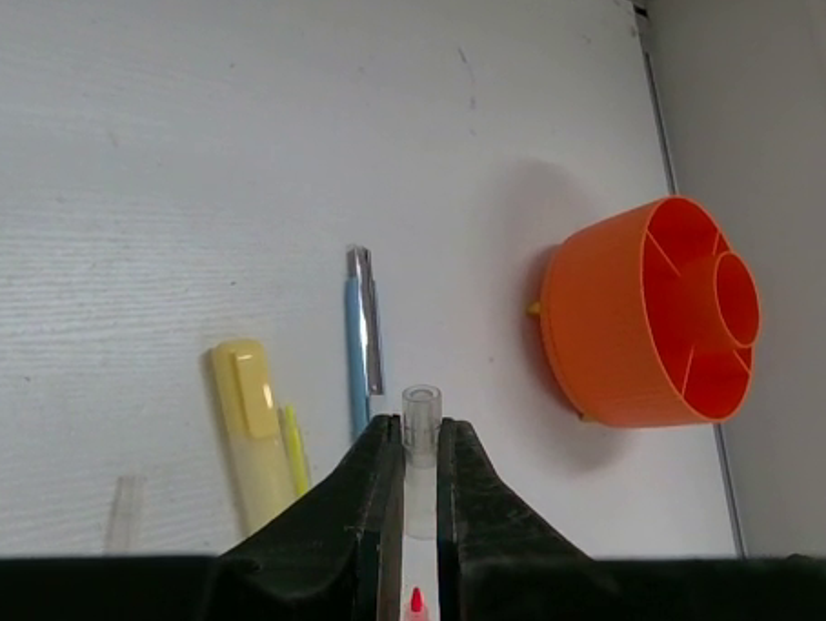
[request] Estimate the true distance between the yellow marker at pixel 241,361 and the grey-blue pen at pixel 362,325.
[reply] 8.0cm
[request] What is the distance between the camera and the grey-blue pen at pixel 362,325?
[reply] 37.7cm
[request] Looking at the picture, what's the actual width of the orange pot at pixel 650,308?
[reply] 14.4cm
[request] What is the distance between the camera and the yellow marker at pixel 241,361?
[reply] 31.3cm
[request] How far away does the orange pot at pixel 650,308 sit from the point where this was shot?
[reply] 45.2cm
